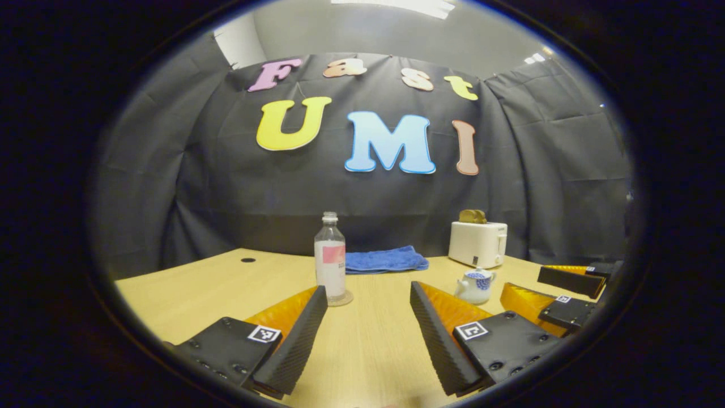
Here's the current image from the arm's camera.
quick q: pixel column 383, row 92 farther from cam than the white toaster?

Yes.

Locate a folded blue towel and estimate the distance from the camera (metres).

column 385, row 260, 0.591 meters

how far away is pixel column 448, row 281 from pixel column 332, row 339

About 0.373 meters.

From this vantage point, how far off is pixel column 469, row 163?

About 0.741 meters.

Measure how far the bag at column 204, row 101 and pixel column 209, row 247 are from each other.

No bag in view.

